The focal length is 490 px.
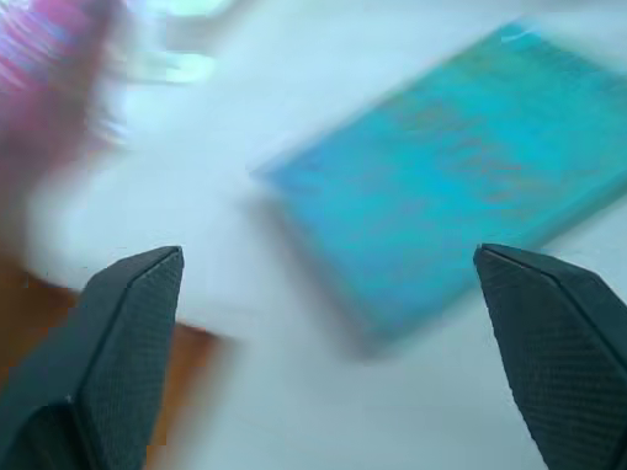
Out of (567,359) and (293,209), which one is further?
(293,209)

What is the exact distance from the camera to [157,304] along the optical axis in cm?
8.4

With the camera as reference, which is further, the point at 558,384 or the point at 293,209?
the point at 293,209

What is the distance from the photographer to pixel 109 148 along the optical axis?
1.225ft

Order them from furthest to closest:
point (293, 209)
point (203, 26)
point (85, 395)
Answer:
point (203, 26) > point (293, 209) > point (85, 395)

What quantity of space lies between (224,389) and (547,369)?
0.197 metres

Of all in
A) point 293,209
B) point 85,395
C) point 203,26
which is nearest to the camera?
point 85,395

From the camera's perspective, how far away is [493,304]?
0.101 meters

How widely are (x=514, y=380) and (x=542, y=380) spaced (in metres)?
0.011

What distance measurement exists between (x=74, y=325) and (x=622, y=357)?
0.074 m

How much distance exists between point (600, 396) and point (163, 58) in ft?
1.448

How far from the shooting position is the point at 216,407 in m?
0.244

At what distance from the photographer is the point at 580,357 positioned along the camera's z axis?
0.072 meters

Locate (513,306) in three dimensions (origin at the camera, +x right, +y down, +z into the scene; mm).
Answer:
(37, 13, 92)

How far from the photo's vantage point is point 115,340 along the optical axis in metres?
0.065

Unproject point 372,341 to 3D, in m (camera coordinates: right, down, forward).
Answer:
(0.029, 0.052, 0.241)

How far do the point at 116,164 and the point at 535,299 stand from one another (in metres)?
0.343

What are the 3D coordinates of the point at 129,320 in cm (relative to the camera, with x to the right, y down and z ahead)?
(-2.7, 1.3, 7.1)

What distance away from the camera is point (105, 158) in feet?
1.208

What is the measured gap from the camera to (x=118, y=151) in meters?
0.370

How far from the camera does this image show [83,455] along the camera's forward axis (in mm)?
60

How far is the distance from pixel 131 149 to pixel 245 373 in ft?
0.694
